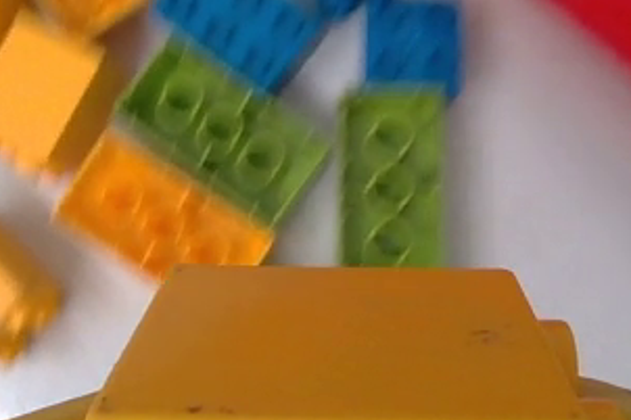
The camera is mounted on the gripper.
What's the overall length of the green lego @ (239,141) in cm? Reply in plain English. -> The object referred to as the green lego @ (239,141) is roughly 6.5 centimeters long.
What's the distance between the green lego @ (239,141) and the orange lego @ (128,201) in cm? Reply in plain English. -> The green lego @ (239,141) and the orange lego @ (128,201) are 3.9 centimeters apart.
need width of the green lego @ (239,141)
Use cm. Reply in plain English. -> The width of the green lego @ (239,141) is 3.3 centimeters.
